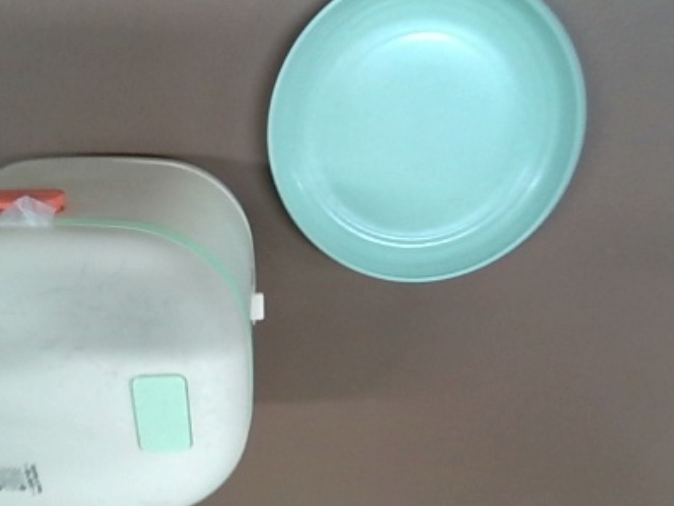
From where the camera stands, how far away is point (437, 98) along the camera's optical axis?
0.436 meters

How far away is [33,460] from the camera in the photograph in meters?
0.310

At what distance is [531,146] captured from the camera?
448mm

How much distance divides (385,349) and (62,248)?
0.286m

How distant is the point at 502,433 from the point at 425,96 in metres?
0.290

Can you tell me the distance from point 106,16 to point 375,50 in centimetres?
16.5

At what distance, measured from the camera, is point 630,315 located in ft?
1.681

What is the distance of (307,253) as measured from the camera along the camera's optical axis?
477 mm

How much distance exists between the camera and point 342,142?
0.443 m

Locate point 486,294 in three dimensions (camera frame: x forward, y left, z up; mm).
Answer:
(499, -113, -32)

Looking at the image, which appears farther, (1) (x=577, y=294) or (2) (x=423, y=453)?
(2) (x=423, y=453)

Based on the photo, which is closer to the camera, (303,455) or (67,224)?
(67,224)

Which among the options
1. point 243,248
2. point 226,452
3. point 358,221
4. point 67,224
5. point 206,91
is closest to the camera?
point 67,224

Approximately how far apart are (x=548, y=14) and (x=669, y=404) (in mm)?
342

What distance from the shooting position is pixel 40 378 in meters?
0.292

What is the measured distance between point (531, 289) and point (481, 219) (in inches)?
2.99

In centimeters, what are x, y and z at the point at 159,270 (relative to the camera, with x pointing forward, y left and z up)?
(29.0, 7.8, -0.8)

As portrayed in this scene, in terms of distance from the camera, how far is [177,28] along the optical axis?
0.416 metres

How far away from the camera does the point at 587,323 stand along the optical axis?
20.23 inches

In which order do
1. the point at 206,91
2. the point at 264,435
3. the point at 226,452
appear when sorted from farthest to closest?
the point at 264,435 > the point at 206,91 > the point at 226,452

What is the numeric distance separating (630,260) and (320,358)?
0.801 ft

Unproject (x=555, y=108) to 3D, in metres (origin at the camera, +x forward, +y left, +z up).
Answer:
(0.434, -0.140, 0.092)

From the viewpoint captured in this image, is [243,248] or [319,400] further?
[319,400]
